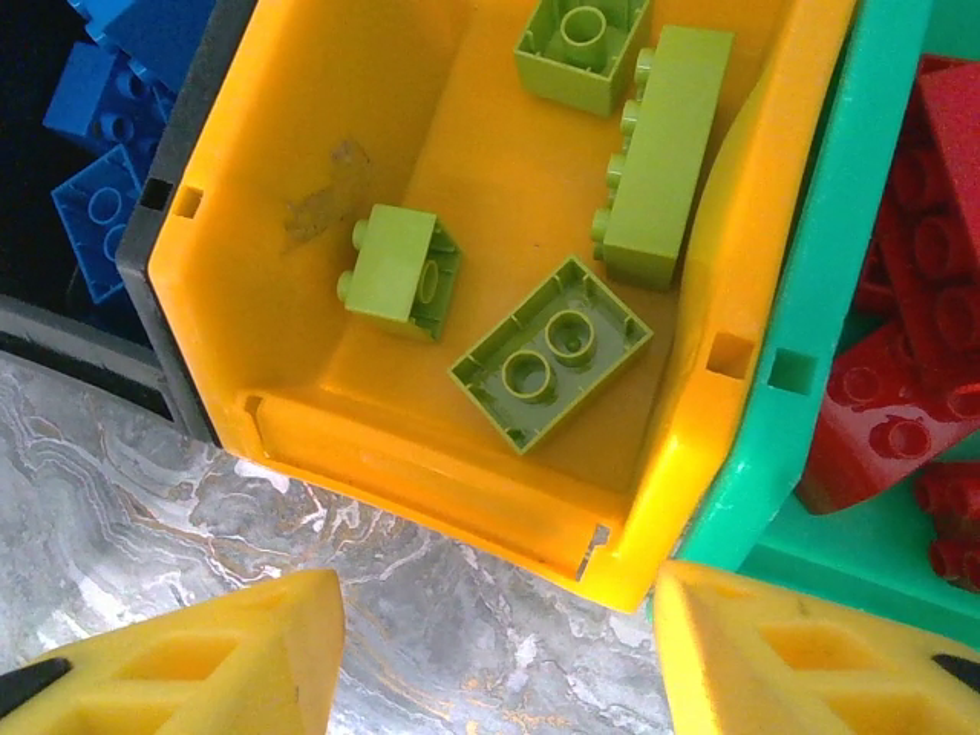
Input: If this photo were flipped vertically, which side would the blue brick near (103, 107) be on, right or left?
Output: left
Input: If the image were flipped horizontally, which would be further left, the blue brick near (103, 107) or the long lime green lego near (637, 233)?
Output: the long lime green lego
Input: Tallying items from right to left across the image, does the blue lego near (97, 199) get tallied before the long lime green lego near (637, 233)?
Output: no
